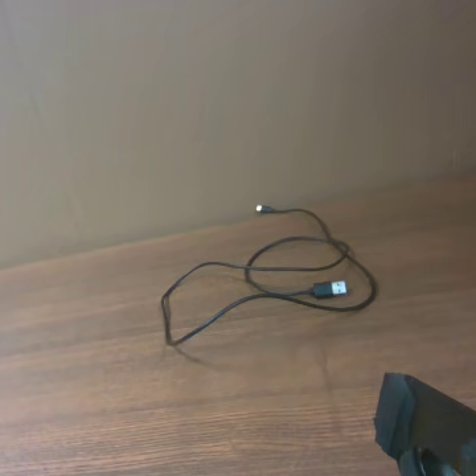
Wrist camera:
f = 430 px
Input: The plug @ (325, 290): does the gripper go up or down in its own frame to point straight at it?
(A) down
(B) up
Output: A
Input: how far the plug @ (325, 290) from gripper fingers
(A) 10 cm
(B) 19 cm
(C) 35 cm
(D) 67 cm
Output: C
